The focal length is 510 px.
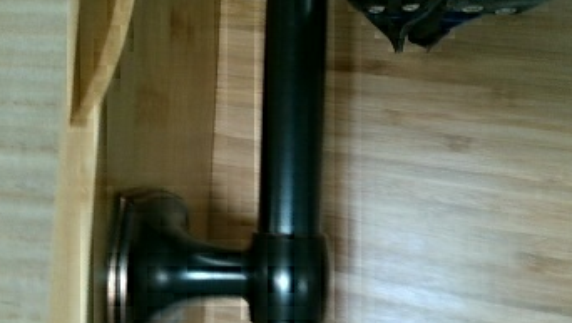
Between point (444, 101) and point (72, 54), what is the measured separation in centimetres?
14.5

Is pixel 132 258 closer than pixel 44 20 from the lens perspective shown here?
Yes

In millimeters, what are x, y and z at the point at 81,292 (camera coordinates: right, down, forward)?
(-58, 37, 151)

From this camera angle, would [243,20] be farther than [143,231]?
Yes

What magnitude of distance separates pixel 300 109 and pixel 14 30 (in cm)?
17.9

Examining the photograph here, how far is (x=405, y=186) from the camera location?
220 millimetres

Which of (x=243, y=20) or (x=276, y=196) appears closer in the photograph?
(x=276, y=196)

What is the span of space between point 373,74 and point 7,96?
0.599ft

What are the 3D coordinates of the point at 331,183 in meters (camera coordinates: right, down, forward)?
(0.020, 0.010, 0.228)

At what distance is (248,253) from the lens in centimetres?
17.1

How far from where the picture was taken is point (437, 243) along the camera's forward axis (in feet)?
0.705

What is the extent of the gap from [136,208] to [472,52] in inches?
5.91

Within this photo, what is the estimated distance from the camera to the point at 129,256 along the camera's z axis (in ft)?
0.527

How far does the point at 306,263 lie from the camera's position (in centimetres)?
16.6

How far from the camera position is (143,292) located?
16.3cm

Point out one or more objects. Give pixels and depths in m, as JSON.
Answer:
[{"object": "long black bar handle", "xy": [291, 112], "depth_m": 0.172}]

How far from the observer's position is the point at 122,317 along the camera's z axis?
0.521 feet

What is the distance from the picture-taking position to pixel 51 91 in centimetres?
25.9
